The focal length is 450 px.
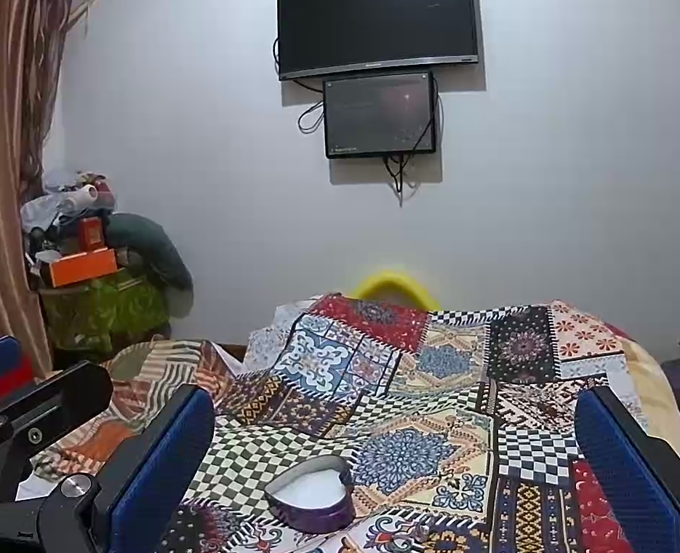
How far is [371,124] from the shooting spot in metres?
1.500

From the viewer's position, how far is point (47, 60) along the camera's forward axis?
1.762 metres

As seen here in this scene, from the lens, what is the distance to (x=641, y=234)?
1.373 metres

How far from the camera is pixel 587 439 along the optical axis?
9.9 cm

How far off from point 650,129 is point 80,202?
2.249 m

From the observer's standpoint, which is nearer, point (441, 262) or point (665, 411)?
point (665, 411)

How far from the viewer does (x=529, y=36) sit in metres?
1.320

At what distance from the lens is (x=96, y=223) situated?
5.110ft

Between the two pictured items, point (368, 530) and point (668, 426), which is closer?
point (368, 530)

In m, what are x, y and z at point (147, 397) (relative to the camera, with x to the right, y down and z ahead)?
(-0.529, 0.326, 1.112)

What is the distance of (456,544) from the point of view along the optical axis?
0.345 meters

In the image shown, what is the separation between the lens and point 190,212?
187.4 centimetres

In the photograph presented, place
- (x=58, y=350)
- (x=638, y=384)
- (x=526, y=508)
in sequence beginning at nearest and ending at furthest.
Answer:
(x=526, y=508) → (x=638, y=384) → (x=58, y=350)

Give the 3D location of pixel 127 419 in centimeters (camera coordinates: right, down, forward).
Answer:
(-55.9, 36.8, 103.5)

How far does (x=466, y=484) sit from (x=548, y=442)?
5.89 inches

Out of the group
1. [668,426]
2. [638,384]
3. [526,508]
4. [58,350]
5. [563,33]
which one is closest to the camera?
[526,508]

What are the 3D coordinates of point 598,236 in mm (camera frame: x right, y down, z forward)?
(928, -142, 1429)

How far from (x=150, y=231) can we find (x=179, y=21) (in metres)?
0.937

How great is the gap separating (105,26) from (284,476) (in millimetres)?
2283

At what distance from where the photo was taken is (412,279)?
65.87 inches

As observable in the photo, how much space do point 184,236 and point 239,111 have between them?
59.8 centimetres

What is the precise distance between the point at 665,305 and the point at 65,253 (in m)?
2.379

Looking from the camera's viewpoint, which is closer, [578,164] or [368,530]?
[368,530]
